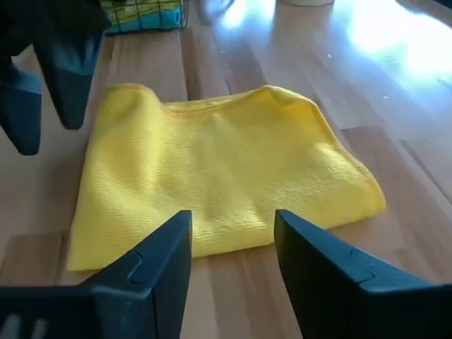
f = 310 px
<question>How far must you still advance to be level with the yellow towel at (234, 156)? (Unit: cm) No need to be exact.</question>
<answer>14cm.</answer>
